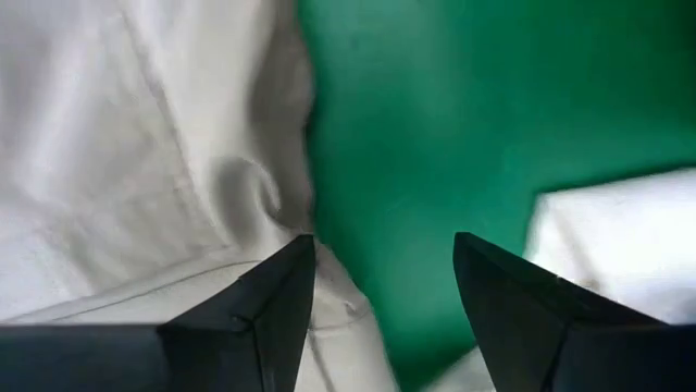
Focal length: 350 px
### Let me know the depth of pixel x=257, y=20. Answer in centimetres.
12.3 cm

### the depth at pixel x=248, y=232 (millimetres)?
147 mm

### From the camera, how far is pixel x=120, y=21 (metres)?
0.132 m

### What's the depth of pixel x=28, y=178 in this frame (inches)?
5.7 in

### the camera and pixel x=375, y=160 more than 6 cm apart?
yes

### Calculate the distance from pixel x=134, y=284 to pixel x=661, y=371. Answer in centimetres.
17.8 cm

